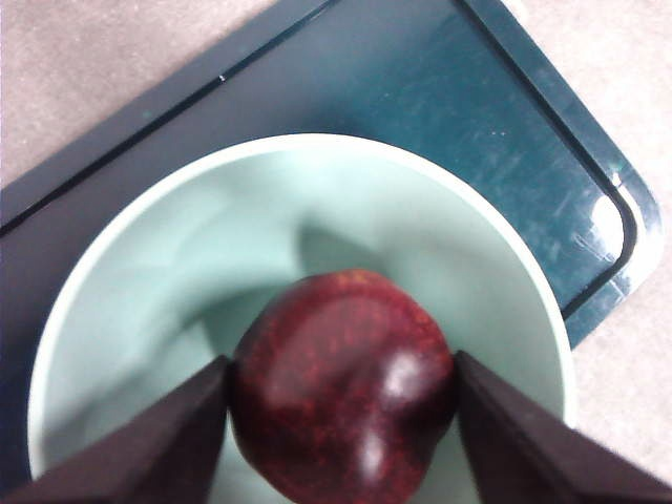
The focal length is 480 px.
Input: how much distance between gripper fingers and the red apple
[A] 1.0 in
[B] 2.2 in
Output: [A]
